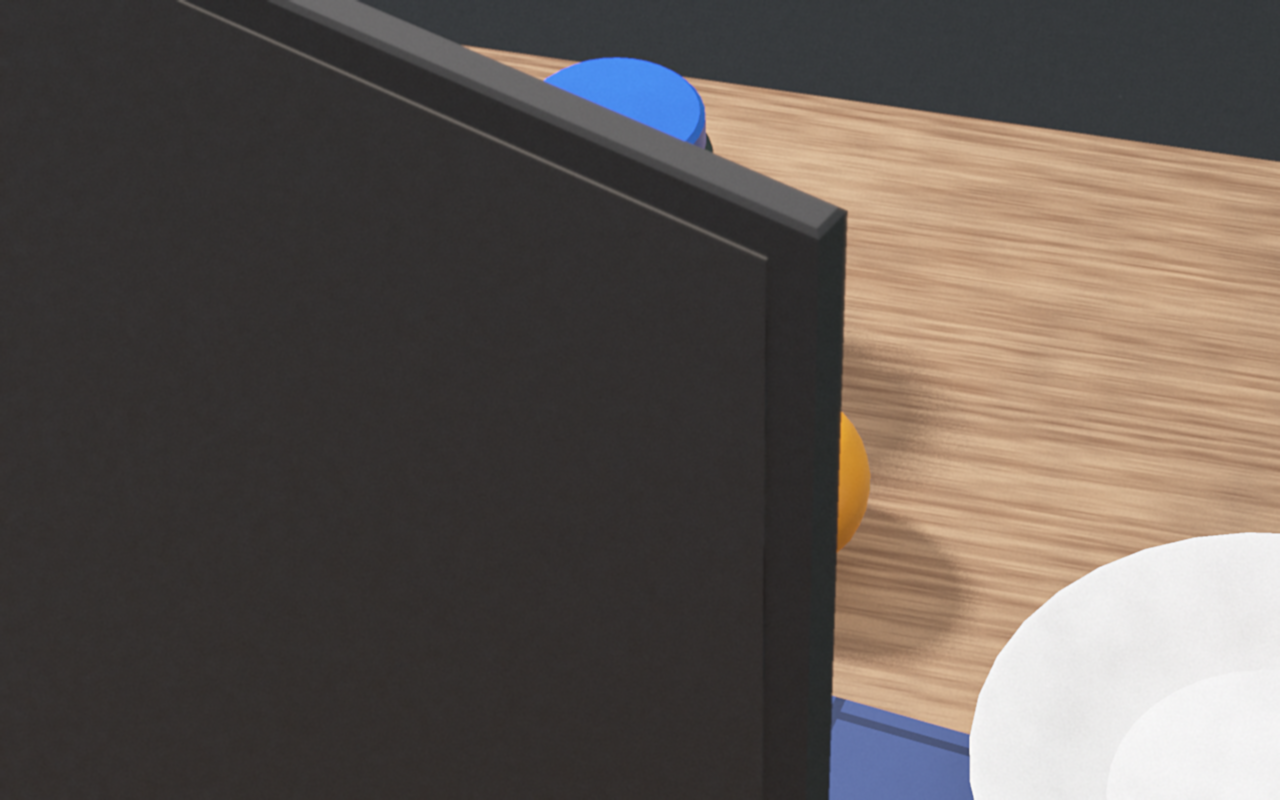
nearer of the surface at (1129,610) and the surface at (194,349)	the surface at (194,349)
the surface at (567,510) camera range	54.2cm
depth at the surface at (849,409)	110.5cm
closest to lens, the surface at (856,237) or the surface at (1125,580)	the surface at (1125,580)
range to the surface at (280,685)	64.3cm
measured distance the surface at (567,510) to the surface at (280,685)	12.4cm
